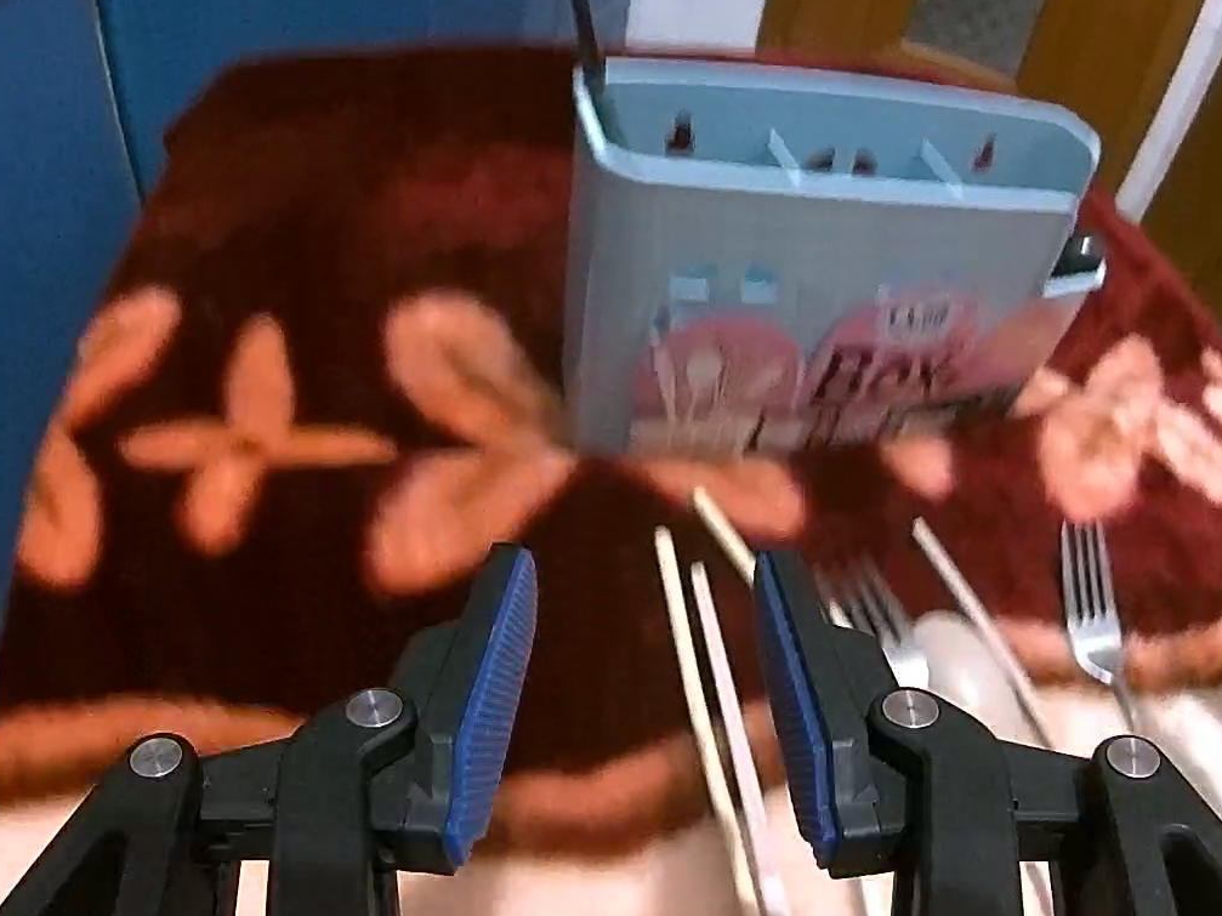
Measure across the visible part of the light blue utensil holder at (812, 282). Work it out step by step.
Actual span ~ 12.6 cm
Edge pixels: (834, 70), (834, 439)
Span in pixels = 439 - 70 = 369 px
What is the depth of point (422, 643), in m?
0.092
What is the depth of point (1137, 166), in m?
1.337
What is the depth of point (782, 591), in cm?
10.4
